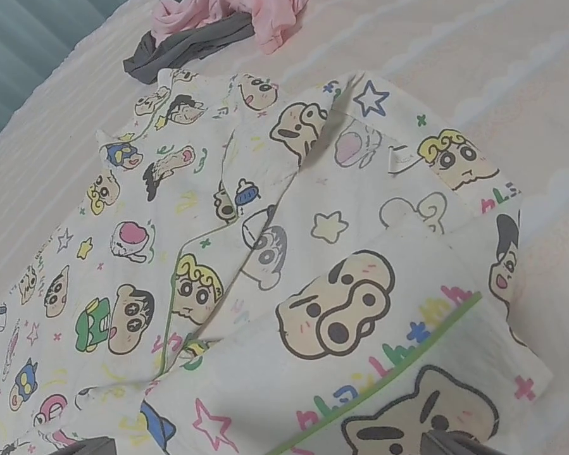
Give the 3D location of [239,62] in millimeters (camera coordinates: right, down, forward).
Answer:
(-47, -183, 346)

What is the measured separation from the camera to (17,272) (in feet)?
1.152

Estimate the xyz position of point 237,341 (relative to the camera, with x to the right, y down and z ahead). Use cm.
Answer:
(-2.0, 4.9, 13.5)

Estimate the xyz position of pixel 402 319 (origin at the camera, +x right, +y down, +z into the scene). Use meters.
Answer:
(0.045, 0.033, 0.116)

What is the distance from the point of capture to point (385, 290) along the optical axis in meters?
0.123

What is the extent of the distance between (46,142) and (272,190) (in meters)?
0.584

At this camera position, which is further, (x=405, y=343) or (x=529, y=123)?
(x=529, y=123)

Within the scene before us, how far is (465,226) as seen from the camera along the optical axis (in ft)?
0.493

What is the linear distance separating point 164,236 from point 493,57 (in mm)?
284

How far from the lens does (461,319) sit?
4.31 inches

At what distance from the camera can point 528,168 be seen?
6.46 inches

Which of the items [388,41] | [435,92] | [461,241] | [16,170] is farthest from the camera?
[16,170]

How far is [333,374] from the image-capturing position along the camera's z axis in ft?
0.380

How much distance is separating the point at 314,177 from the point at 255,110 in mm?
81

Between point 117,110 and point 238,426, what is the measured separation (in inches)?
18.12

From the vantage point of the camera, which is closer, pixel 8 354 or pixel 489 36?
pixel 489 36

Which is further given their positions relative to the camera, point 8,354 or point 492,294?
point 8,354

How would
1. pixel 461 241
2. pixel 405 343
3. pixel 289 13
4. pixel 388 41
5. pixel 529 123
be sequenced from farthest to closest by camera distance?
pixel 289 13
pixel 388 41
pixel 529 123
pixel 461 241
pixel 405 343

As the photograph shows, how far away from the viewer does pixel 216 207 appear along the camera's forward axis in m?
0.235

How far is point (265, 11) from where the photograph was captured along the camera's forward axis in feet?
1.055

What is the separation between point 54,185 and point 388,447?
510mm

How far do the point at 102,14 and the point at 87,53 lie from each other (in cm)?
59.3

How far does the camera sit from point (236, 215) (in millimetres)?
224
